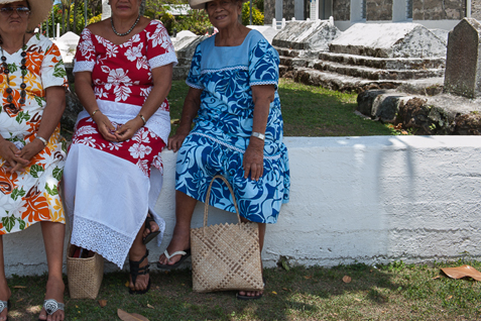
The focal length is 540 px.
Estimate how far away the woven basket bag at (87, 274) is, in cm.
277.7
